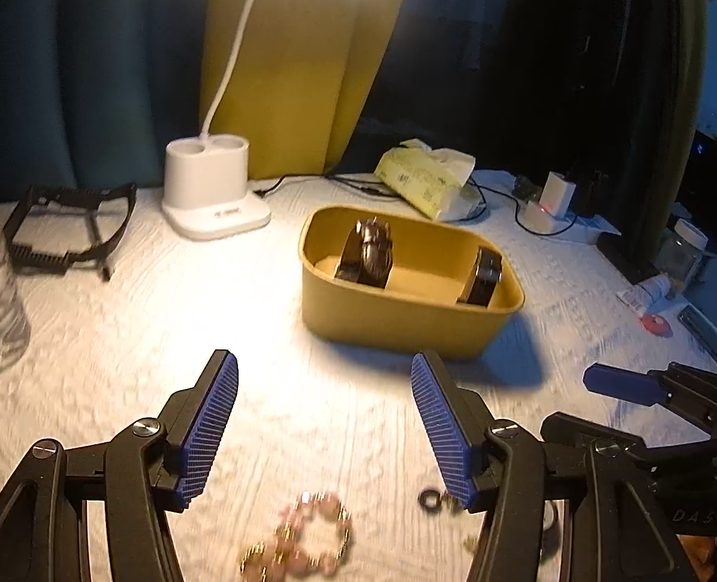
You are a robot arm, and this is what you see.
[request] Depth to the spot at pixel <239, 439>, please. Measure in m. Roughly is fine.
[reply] ~0.18 meters
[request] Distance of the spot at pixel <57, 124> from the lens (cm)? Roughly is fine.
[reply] ~26 centimeters
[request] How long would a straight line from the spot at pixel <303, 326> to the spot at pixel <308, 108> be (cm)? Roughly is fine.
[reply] ~29 centimeters
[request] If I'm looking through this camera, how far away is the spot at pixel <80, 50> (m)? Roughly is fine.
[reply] ~0.23 meters
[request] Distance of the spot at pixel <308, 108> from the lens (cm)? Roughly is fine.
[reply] ~41 centimeters
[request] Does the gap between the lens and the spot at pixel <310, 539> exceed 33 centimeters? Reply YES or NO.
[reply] NO
